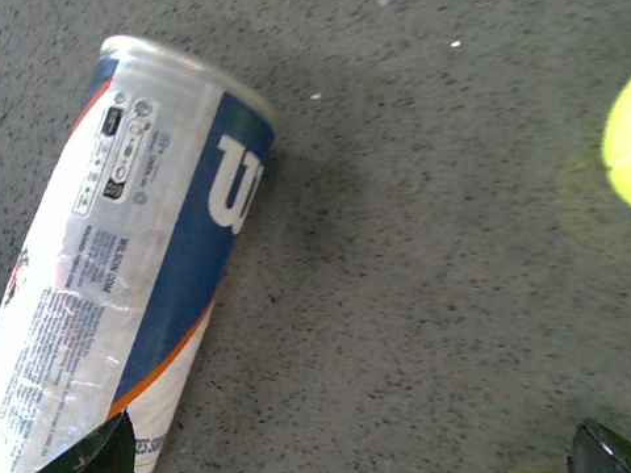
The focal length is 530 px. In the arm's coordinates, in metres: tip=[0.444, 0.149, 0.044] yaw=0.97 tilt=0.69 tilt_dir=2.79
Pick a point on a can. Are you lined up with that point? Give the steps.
Can: at (103, 317)
Spot straight below the gripper: (376, 406)
Offset right in the image ≈ -0.093 m
Offset up in the image ≈ 0.032 m
Image right, in the arm's axes = (cos(yaw), sin(yaw)) = (cos(0.97), sin(0.97)) = (0.565, 0.825)
Image up, in the arm's axes = (-sin(yaw), cos(yaw)) = (-0.825, 0.565)
Move = offset right · image right + offset up · image up = -0.093 · (0.565, 0.825) + 0.032 · (-0.825, 0.565) = (-0.079, -0.059) m
Goal = tip + move = (0.444, 0.149) + (-0.079, -0.059) = (0.365, 0.090) m
Distance to move = √((-0.079)² + (-0.059)²) = 0.099 m
Lined up (within 0.02 m)? 0.099 ≥ 0.02, so no
